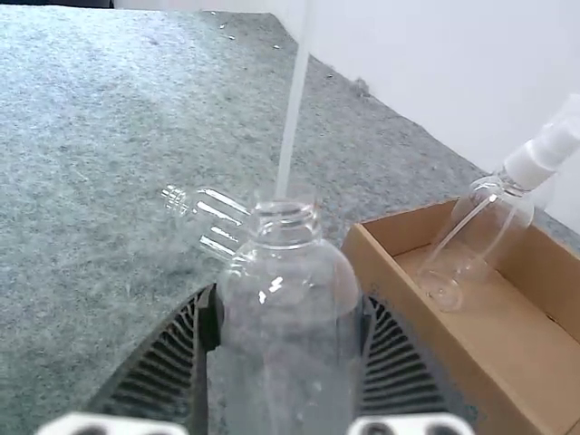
[INFO] depth at the spot at (137, 188): 31.0 cm
[INFO] the spot at (120, 206) depth value: 29.3 cm
[INFO] the spot at (565, 376) to the spot at (137, 188) dist: 33.2 cm
[INFO] nearer of the spot at (220, 321) and the spot at (312, 104): The spot at (220, 321)
[INFO] the spot at (487, 50) vs the spot at (565, 376) nearer: The spot at (565, 376)
